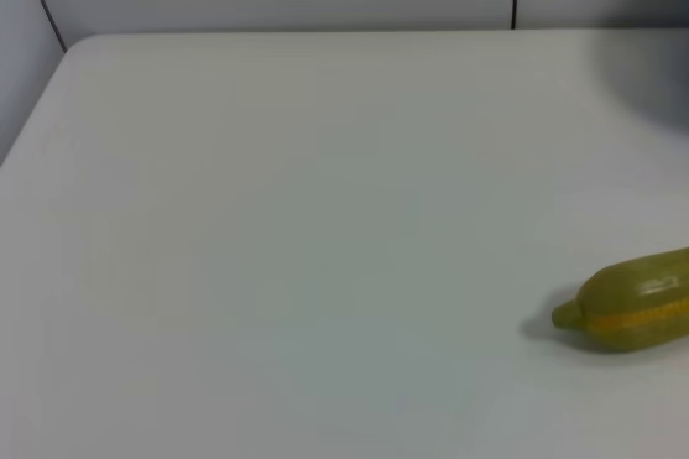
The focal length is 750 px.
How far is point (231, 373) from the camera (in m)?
0.385
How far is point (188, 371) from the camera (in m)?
0.386
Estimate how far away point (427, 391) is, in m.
0.373
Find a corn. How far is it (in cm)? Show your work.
Position in the image: (680, 298)
Edges: (667, 252), (688, 332)
Span in pixels = √((688 − 667)² + (332 − 252)²) = 83 px
True span ≈ 4.0 cm
Depth = focal length × true span ÷ span in pixels = 750 × 4.0 ÷ 83 = 36.1 cm
